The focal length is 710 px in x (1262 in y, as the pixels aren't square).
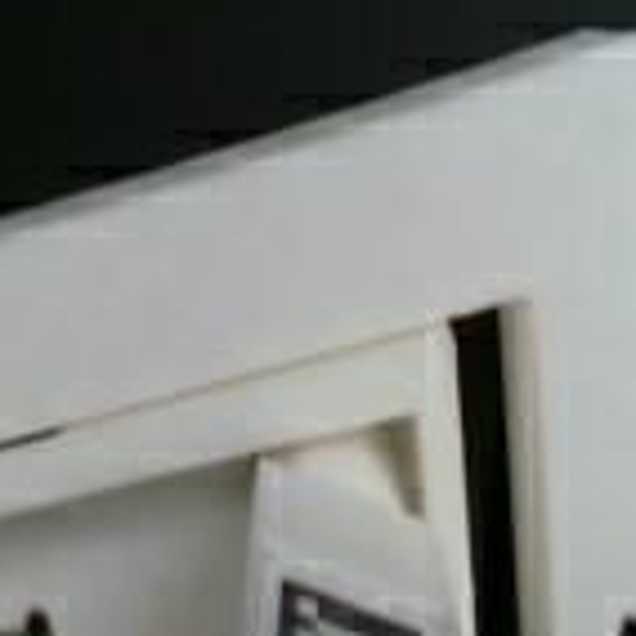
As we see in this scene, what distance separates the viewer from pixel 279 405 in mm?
120

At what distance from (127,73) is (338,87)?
0.139 feet

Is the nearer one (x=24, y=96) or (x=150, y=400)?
(x=150, y=400)

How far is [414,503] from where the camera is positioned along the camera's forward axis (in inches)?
4.89

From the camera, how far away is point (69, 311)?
0.12 m

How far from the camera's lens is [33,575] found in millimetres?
152

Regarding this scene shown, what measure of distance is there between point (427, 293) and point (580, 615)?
0.04 meters

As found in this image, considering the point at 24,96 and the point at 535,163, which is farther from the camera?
the point at 24,96

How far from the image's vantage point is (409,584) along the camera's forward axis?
0.10 meters

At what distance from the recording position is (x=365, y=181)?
0.377ft

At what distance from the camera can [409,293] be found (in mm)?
117

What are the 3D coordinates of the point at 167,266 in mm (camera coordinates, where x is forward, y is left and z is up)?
(117, 25, 5)

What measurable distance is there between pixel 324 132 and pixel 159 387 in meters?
0.04

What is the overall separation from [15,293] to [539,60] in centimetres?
9.0

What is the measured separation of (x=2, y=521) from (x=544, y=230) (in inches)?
4.51

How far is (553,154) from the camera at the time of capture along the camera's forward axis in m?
0.11

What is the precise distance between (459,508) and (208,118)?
0.212 feet

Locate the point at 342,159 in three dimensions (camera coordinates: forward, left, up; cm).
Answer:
(11.5, -0.4, 1.5)

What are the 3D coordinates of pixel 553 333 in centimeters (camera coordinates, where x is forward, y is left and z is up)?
(11.7, -3.8, -0.1)

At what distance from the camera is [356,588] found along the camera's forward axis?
0.334ft
